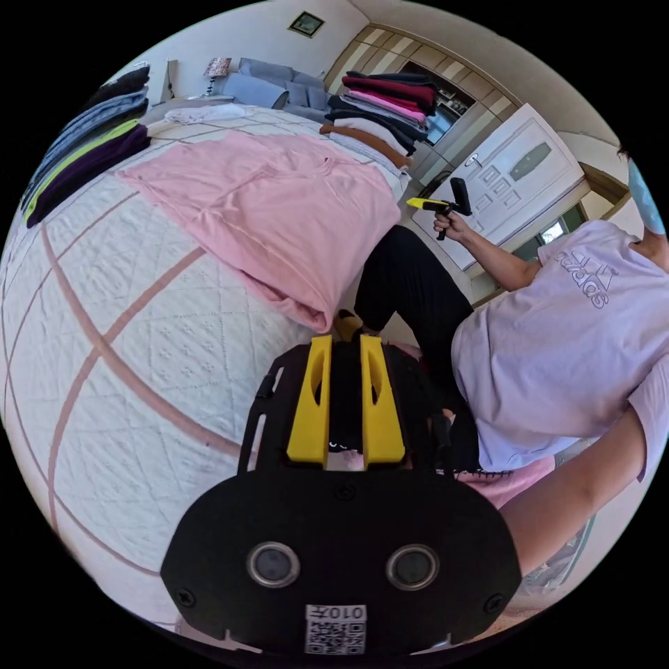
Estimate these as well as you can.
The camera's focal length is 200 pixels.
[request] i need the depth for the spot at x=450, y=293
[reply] 18.1 in
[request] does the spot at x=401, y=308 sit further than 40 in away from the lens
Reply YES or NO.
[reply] NO
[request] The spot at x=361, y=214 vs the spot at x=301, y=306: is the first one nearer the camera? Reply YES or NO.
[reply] NO
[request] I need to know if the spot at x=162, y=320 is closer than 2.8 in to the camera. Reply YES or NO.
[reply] NO
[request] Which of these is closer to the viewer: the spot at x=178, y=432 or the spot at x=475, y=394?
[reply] the spot at x=178, y=432
